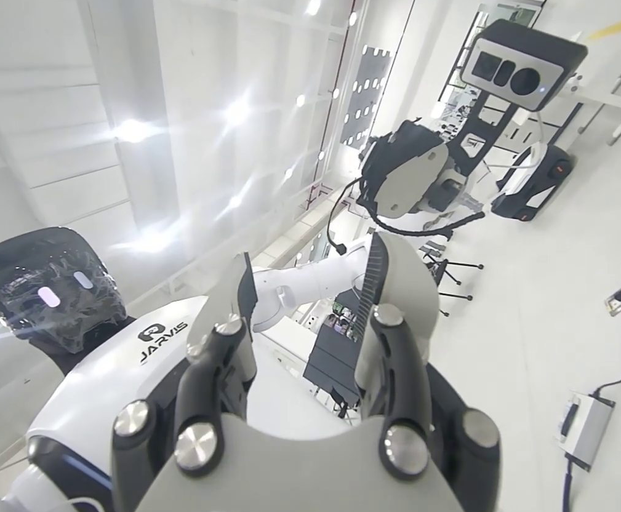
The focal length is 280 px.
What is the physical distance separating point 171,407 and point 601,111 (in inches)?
141.80

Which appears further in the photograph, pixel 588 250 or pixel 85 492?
pixel 588 250

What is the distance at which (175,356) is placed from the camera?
35.3 cm

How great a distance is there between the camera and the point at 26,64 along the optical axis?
299.9 centimetres

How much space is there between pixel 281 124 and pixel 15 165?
478.2cm

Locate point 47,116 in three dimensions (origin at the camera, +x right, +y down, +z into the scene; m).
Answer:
(-3.281, -1.738, 3.317)

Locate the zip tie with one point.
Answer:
(341, 249)

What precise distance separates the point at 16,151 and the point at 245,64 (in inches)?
148.47

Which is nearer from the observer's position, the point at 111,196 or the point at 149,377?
the point at 149,377

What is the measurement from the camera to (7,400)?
4203mm

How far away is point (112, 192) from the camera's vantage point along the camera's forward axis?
423.8 cm

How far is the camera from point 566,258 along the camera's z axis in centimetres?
186.4

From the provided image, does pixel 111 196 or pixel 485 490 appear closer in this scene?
pixel 485 490

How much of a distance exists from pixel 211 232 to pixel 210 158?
163.3cm

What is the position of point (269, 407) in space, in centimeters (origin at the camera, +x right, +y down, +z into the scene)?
(-5.7, 20.8, 37.6)

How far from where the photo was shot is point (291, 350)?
679.7 cm

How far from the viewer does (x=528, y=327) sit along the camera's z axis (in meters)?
1.871

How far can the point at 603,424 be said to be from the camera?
1.095m
